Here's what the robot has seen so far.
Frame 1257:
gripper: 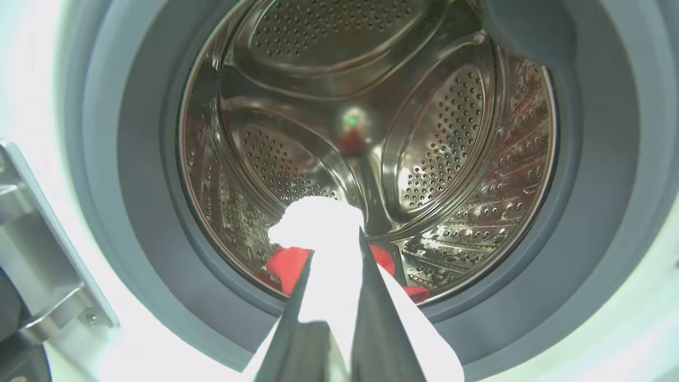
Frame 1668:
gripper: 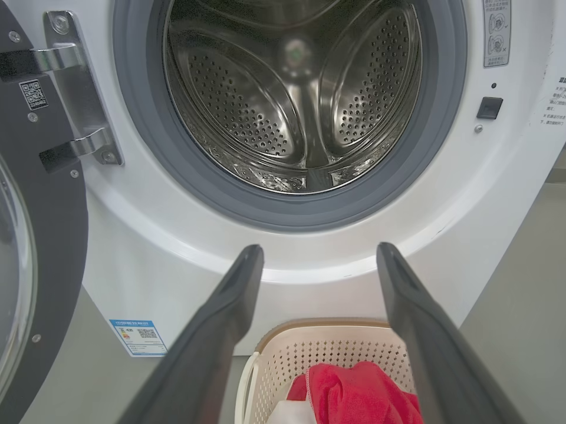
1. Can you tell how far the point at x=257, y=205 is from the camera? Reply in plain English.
Depth: 38 centimeters.
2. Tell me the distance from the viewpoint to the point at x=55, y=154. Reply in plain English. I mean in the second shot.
Depth: 27 centimeters.
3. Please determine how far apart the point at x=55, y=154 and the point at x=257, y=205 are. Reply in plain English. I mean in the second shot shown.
Around 20 centimeters.
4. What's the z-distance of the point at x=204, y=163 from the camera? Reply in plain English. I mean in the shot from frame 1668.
It's roughly 36 centimeters from the lens.
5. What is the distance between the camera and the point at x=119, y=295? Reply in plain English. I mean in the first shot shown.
Depth: 20 centimeters.
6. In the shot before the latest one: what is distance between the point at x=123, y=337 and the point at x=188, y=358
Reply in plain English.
Roughly 6 centimeters in a straight line.
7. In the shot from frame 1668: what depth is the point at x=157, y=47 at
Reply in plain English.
Around 28 centimeters.
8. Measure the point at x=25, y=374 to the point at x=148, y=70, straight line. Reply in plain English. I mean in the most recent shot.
They're about 28 centimeters apart.
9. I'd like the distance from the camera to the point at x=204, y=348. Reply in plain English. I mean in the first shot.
It's 22 centimeters away.
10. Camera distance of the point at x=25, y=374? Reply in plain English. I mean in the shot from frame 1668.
That's 24 centimeters.
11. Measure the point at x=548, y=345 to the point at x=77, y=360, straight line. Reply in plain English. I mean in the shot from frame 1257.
About 40 centimeters.
